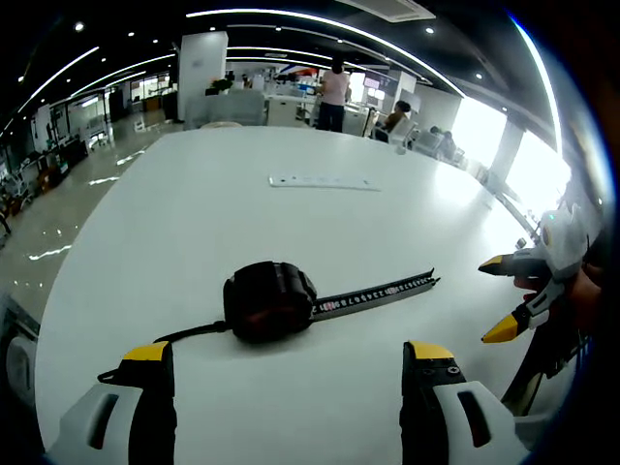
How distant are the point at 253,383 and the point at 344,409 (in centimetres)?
9.8

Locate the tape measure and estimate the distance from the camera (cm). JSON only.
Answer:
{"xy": [269, 300], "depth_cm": 15.8}

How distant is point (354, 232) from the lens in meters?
0.36

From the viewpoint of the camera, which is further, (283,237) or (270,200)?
(270,200)

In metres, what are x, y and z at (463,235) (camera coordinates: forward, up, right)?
(0.443, 0.026, 0.465)

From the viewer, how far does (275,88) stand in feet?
13.33

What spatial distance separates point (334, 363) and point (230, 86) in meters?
3.68

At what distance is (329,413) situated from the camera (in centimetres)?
15.5

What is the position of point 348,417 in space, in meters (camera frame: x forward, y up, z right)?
(0.152, -0.176, 0.052)

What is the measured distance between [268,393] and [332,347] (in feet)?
0.29

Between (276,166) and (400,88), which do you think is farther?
(400,88)

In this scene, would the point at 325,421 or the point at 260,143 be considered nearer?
the point at 325,421

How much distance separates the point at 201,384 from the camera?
158 millimetres

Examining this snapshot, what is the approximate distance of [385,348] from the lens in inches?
8.41

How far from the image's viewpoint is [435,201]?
56.0cm

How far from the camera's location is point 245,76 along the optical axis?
427.8cm

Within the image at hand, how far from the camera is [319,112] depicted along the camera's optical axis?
254.7 centimetres

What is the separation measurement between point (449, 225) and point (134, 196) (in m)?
0.82
